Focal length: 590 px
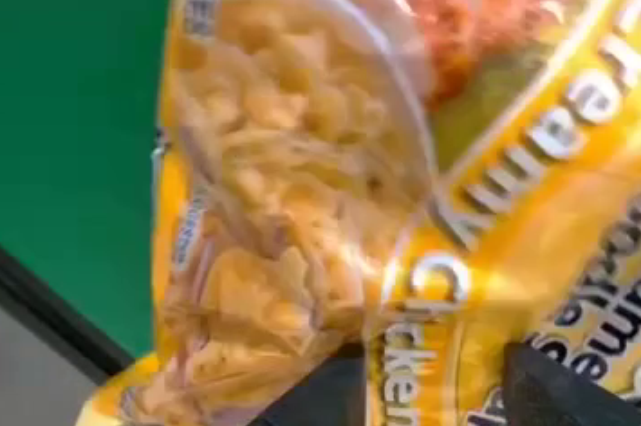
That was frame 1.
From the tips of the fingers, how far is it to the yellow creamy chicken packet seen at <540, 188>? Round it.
It measures 4 centimeters.
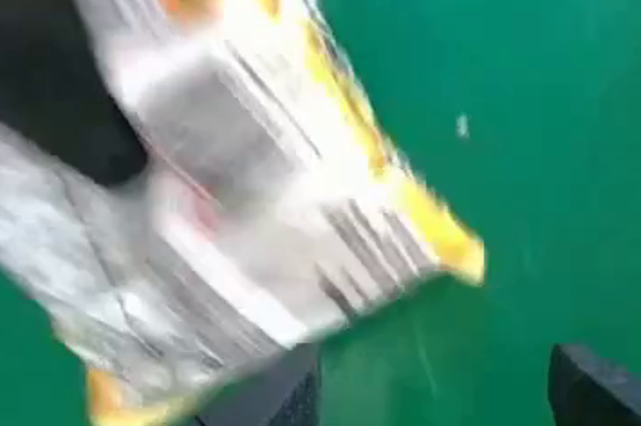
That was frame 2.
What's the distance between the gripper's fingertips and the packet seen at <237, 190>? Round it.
Estimated at 6 centimeters.
